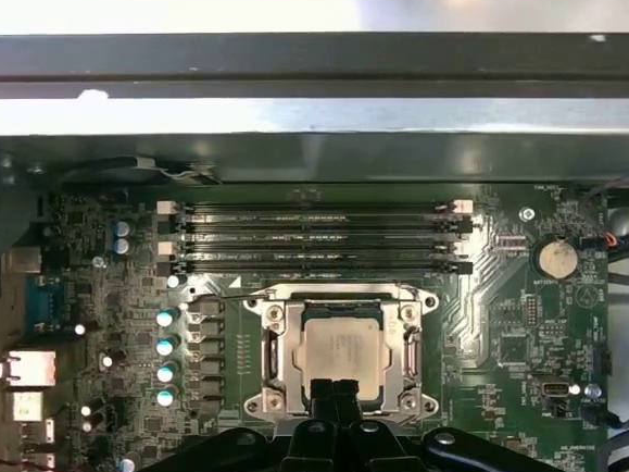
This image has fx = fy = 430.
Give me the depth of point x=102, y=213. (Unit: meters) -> Roughly 0.227 meters from the viewpoint.
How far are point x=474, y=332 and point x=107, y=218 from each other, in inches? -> Around 8.1 inches.
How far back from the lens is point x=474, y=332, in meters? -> Looks like 0.231 meters.
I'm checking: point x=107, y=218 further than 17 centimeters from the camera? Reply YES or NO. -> YES.
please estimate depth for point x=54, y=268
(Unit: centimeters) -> The depth is 21.5 centimeters.
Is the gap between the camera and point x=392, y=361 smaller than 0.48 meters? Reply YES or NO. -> YES.
